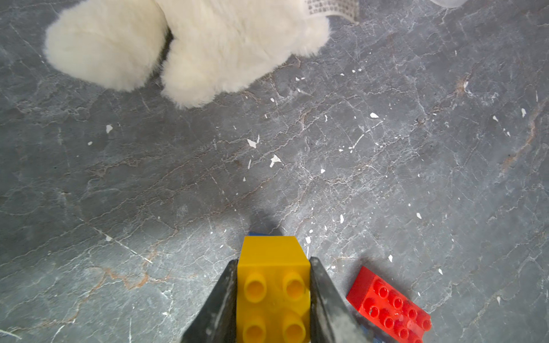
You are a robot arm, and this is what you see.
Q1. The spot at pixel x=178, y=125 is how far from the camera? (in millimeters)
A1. It's 160 millimeters away.

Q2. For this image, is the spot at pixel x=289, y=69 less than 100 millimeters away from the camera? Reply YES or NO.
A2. NO

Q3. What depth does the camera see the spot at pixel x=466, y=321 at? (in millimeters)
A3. 196 millimeters, roughly.

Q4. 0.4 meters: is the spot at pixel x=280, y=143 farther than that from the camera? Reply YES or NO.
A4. NO

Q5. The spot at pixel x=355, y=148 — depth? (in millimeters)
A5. 189 millimeters from the camera.

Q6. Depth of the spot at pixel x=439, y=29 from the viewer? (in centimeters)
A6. About 22.2 centimeters.

